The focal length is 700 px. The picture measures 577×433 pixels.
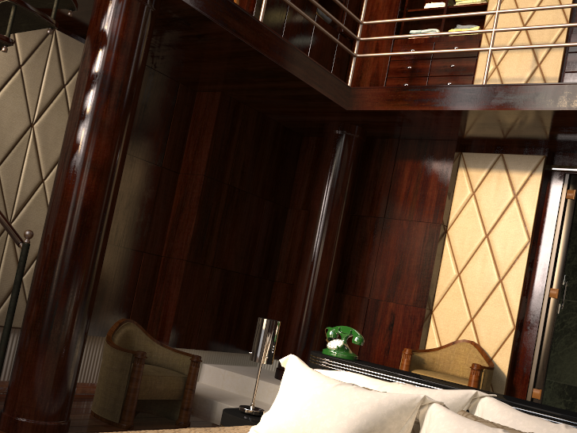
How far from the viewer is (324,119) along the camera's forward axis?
5199 millimetres

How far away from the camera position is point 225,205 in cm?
514

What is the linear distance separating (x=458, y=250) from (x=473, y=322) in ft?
1.70

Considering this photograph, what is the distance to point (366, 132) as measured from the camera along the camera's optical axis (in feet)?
17.4

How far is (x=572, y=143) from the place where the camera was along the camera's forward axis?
15.0 ft

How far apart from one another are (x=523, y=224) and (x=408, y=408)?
309cm

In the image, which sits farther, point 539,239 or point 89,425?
point 539,239

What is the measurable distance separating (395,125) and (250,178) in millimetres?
1149

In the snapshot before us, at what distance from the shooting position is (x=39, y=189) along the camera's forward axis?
4.16 meters

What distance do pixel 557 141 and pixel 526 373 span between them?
1537mm

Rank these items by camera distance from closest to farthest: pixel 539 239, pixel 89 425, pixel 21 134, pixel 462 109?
pixel 89 425 < pixel 21 134 < pixel 462 109 < pixel 539 239

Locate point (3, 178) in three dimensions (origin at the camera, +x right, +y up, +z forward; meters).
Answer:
(-1.61, 0.21, 3.97)

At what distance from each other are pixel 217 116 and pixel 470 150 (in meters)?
1.83

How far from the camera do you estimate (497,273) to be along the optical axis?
15.7 feet

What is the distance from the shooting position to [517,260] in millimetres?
4728

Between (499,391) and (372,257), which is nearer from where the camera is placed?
(499,391)

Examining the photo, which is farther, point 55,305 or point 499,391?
point 499,391

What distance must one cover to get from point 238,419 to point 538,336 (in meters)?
2.72

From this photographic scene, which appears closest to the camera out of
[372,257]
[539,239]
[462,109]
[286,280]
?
[462,109]

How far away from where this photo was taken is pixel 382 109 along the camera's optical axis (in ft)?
15.4

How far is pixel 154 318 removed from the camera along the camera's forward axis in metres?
4.92

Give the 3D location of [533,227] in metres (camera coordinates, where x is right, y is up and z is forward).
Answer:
(1.64, -0.07, 4.73)

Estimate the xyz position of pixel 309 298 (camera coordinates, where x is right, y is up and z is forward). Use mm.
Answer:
(151, -591, 5041)
